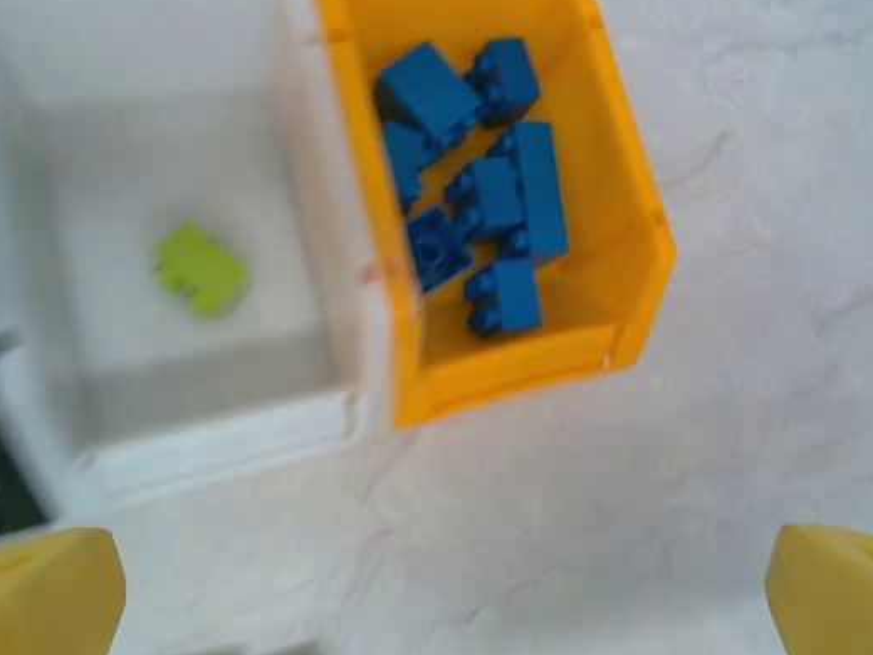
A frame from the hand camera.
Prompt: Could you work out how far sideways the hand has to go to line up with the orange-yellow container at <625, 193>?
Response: right by 0.08 metres

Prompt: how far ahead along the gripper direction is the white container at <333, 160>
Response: about 0.16 metres

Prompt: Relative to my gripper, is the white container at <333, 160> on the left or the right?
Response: left

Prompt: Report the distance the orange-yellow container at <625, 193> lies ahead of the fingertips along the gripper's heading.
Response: about 0.20 metres

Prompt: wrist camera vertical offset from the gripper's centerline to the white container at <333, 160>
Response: up by 0.02 metres

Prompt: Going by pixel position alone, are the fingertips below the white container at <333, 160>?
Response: yes

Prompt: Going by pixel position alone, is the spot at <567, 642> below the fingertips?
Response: yes

